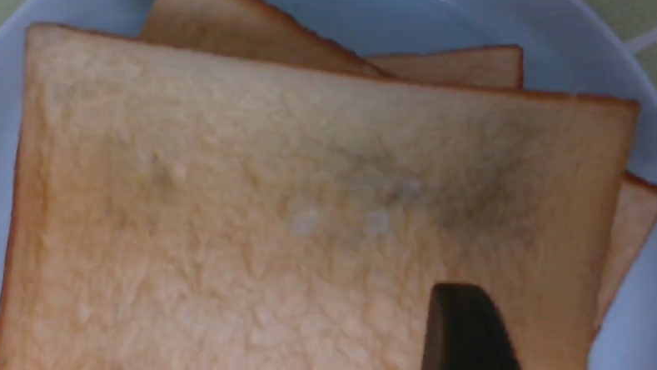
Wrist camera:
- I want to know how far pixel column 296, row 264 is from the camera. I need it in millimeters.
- About 153 millimeters.
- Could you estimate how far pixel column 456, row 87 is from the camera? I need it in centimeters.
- I'd estimate 15.4 centimeters.
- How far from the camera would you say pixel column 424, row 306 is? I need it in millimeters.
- I'd say 154 millimeters.
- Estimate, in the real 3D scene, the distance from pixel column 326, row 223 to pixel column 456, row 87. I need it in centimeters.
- My estimate is 3.8 centimeters.
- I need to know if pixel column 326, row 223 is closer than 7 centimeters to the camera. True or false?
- false
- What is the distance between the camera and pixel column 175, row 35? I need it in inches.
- Depth: 6.4 inches.
